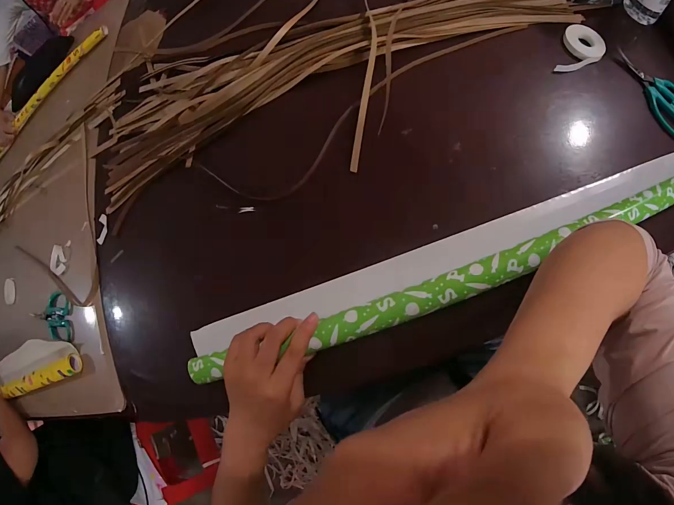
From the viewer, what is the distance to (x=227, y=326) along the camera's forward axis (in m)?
0.362

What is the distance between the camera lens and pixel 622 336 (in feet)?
0.555

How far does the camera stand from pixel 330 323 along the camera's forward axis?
0.318m

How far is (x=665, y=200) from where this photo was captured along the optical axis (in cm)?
24.7

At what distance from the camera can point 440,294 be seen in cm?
29.6

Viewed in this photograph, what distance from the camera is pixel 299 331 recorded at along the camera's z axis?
31.4 cm
